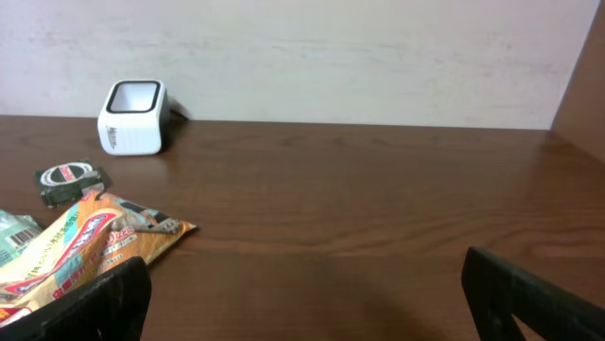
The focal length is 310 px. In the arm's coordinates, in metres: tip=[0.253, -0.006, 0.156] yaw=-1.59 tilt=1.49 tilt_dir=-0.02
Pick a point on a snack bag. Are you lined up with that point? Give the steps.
Snack bag: pixel (108, 230)
Going straight down, the gripper lands: below the picture
Offset right in the picture ≈ -0.172 m
Offset up in the picture ≈ 0.149 m
Picture right, in the arm's axes = (cos(yaw), sin(yaw)) = (cos(-1.59), sin(-1.59)) = (-0.019, -1.000)
Picture up, in the arm's axes = (-sin(yaw), cos(yaw)) = (1.000, -0.019)
Move = offset right × picture right + offset up × picture up = -0.172 × (-0.019, -1.000) + 0.149 × (1.000, -0.019) = (0.152, 0.169) m
Target = tip + move = (0.253, -0.006) + (0.152, 0.169) = (0.405, 0.163) m
Distance to move = √(0.152² + 0.169²) = 0.227 m
Lined up (within 0.02 m)? 0.227 ≥ 0.02, so no
